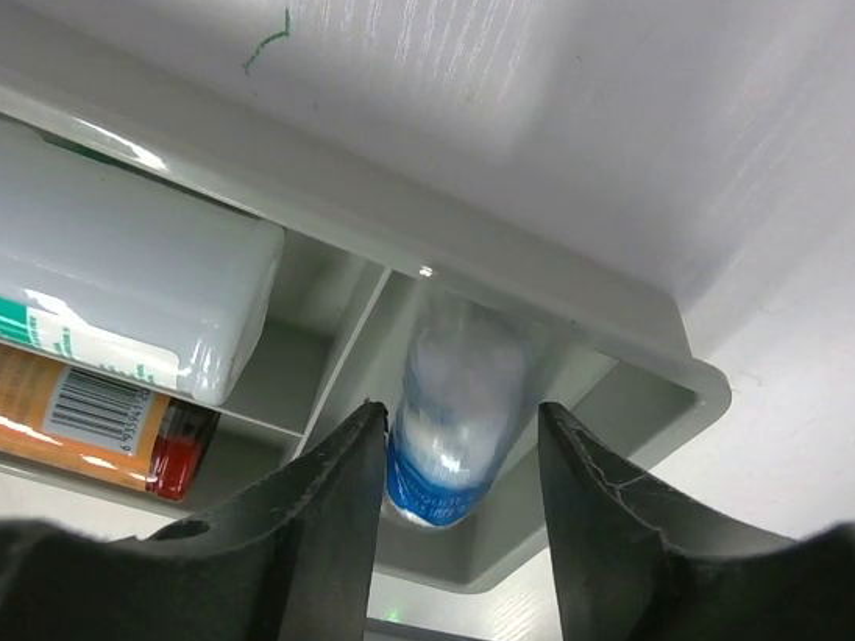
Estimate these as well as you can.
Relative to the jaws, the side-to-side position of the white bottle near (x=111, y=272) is 2.7 inches to the left.
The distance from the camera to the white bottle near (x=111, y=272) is 4.8 inches.
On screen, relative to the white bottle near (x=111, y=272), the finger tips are lower.
